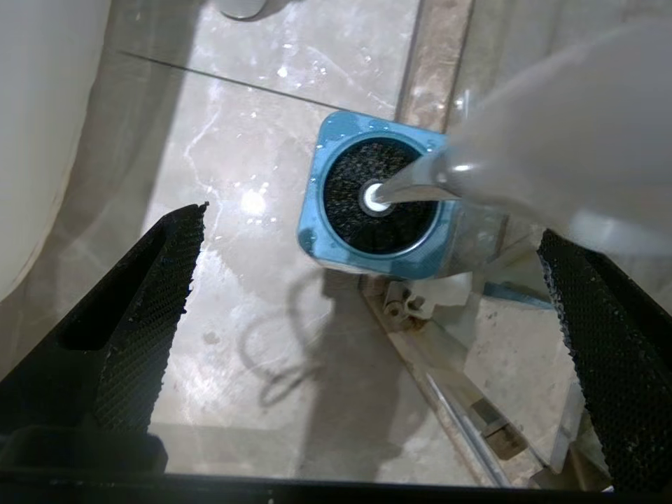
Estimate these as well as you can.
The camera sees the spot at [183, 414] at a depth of 486 mm.
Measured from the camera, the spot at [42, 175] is 416 mm away.
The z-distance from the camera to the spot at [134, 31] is 458 mm.
